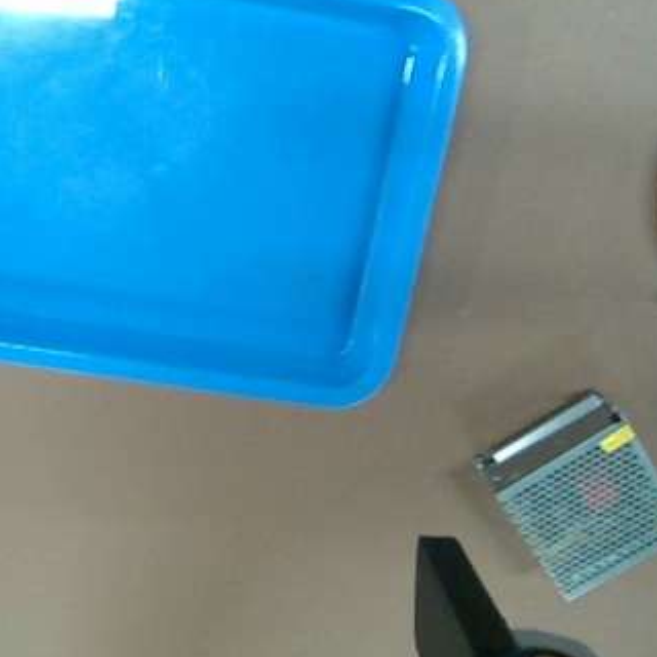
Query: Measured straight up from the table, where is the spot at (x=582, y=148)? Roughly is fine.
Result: 0 cm
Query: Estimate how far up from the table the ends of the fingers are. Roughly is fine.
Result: 36 cm
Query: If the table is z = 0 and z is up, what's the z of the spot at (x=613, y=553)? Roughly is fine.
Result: 3 cm
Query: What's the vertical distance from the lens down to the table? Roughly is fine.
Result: 50 cm
